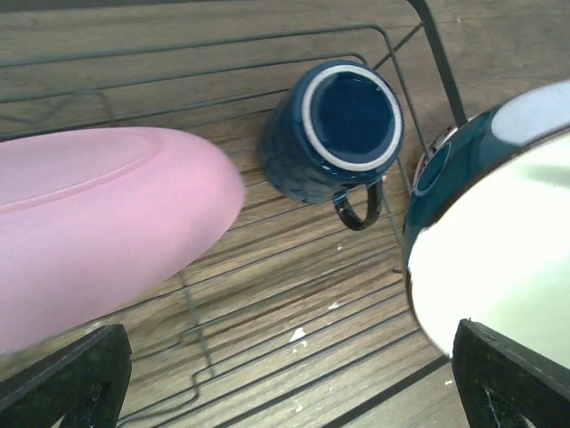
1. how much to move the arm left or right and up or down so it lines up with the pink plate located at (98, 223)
Left: 0.063 metres, up: 0.022 metres
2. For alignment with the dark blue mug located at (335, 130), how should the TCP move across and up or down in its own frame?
Right: 0.029 metres, up: 0.028 metres
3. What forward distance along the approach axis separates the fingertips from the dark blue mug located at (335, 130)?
0.150 metres
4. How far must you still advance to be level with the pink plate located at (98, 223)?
0.030 metres
